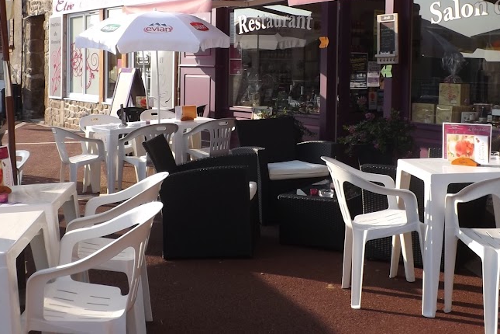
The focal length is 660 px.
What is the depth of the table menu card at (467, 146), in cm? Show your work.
Endpoints: (442, 142), (491, 142)
Physical size ~ 34.2 cm
Size in pixels = 491 - 442 = 49 px
Distance from the camera = focal length * physical size / size in pixels = 660 * 34.2 / 49 = 460.7 cm
